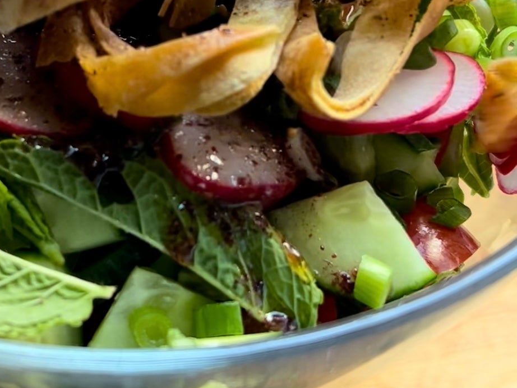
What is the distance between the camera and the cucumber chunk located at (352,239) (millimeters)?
about 305 mm
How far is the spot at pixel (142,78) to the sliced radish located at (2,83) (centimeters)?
about 4.4 cm
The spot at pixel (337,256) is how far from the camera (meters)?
about 0.305 m
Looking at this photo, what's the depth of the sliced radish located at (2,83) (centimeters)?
about 31.4 cm
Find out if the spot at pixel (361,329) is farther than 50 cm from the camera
no
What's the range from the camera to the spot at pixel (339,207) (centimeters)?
about 30.8 cm
